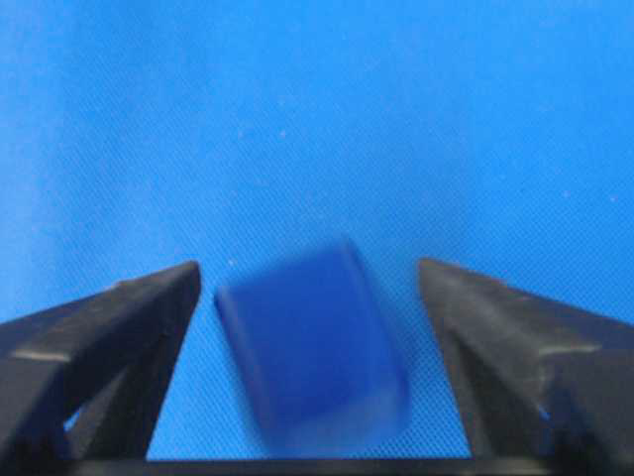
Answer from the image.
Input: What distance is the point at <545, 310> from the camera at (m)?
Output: That's 0.108 metres.
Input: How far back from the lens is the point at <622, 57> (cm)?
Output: Estimated at 22.0 centimetres.
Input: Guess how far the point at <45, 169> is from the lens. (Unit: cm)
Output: About 20.9 centimetres from the camera.
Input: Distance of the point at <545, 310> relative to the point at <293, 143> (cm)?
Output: It's about 12.4 centimetres.
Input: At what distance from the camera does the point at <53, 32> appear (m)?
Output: It's about 0.221 metres away.
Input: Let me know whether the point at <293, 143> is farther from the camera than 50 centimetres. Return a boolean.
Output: False
